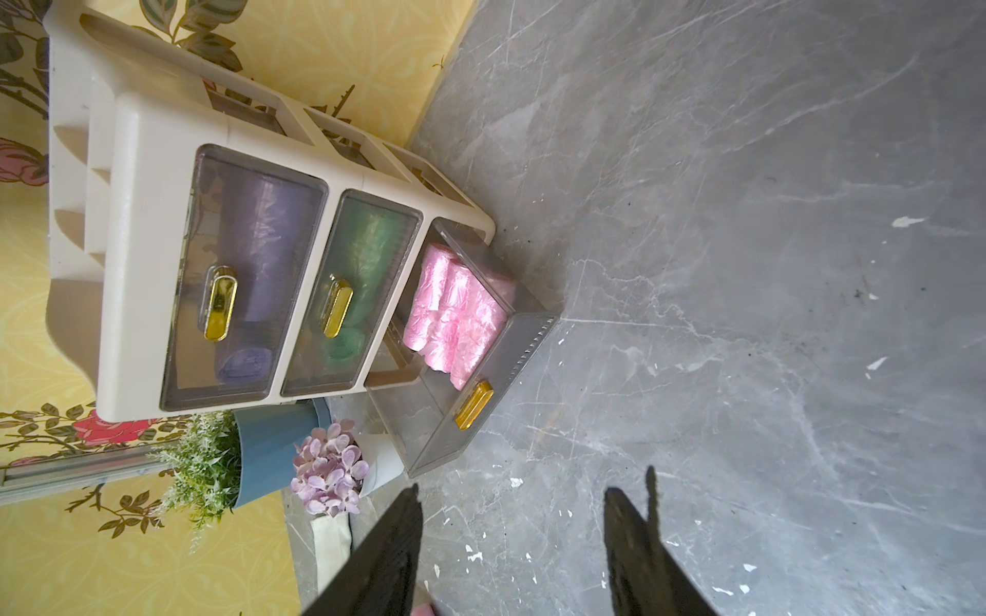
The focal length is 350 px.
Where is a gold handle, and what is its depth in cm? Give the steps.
Location: (480, 396)
Opposite edges: (459, 428), (489, 383)
Size in the image = √((489 - 459)² + (428 - 383)²) = 54 px
Real size ≈ 4.7 cm
Depth = focal length × real size / size in the image = 350 × 4.7 / 54 = 30.5 cm
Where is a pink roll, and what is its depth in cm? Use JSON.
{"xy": [426, 315], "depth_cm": 34.5}
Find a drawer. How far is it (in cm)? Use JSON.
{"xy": [254, 204], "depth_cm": 21.5}
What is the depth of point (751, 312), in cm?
21.3
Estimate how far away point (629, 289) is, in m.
0.263
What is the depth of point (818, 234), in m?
0.194
